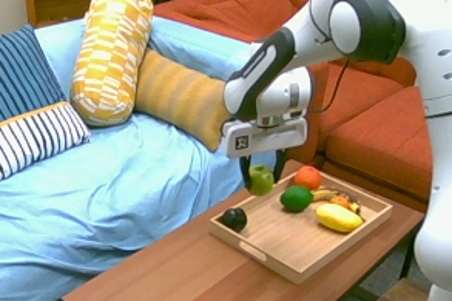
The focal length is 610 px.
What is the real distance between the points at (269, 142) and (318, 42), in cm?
39.6
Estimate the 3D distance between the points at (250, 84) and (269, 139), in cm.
26.1
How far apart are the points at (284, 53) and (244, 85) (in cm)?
13.1
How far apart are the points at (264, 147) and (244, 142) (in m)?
0.054
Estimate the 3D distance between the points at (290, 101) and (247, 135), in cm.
17.2
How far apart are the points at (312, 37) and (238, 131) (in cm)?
36.2
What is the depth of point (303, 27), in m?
1.004
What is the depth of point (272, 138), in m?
1.371
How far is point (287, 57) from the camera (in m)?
1.030
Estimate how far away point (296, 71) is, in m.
1.195
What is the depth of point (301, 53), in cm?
102.0
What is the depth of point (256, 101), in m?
1.154
